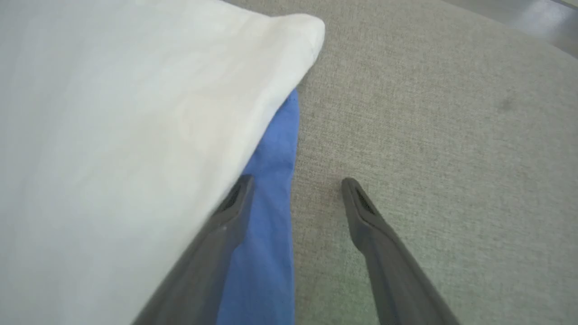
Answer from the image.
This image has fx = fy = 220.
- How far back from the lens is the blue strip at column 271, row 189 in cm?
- 10.4 cm
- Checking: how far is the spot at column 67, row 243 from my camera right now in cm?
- 9.1 cm
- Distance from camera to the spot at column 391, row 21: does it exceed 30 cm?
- no
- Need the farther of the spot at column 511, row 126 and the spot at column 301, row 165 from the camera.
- the spot at column 511, row 126
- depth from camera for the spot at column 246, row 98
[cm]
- 10.6 cm
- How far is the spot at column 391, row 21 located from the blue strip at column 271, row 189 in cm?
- 13.0 cm
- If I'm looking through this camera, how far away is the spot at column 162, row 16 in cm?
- 11.8 cm
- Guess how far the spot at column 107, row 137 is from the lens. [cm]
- 10.4 cm
